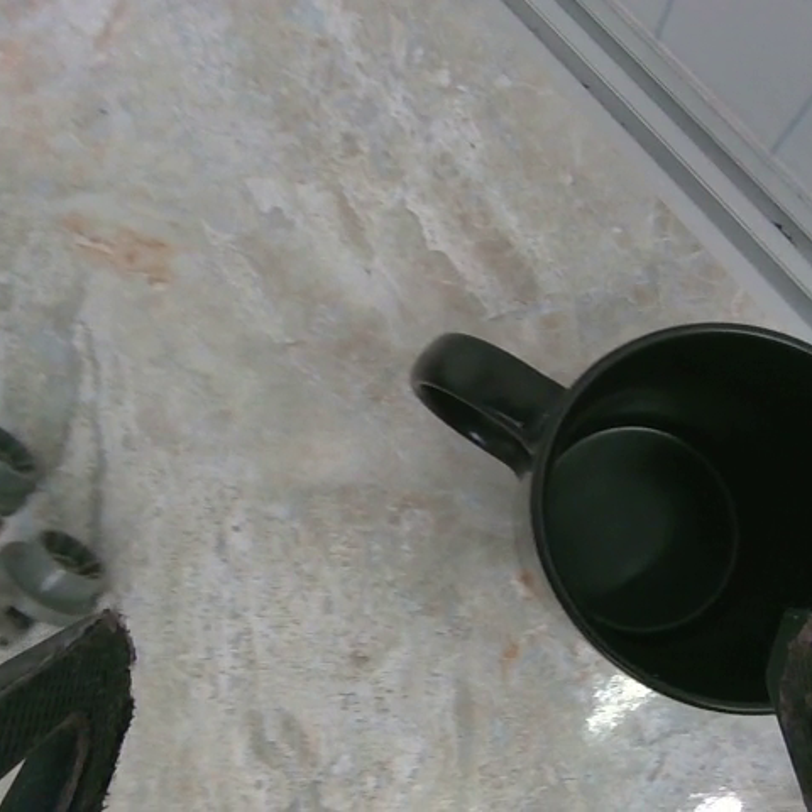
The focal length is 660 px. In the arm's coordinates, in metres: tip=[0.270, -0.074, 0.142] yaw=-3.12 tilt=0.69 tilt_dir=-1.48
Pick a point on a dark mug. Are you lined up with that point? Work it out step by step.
Dark mug: at (733, 508)
Going straight down, the gripper lands at: (469, 600)
Gap right in the picture ≈ 0.088 m
Gap up in the picture ≈ 0.030 m
Picture right, in the arm's axes = (cos(yaw), sin(yaw)) = (cos(-3.12), sin(-3.12)) = (-1.000, -0.022)
Picture up, in the arm's axes = (-sin(yaw), cos(yaw)) = (0.022, -1.000)
Move = gap right × picture right + gap up × picture up = 0.088 × (-1.000, -0.022) + 0.030 × (0.022, -1.000) = (-0.087, -0.032) m
New position = tip + move = (0.270, -0.074) + (-0.087, -0.032) = (0.183, -0.106) m
Length of the move = √((-0.087)² + (-0.032)²) = 0.093 m
Lined up (within 0.02 m)? 0.093 ≥ 0.02, so no
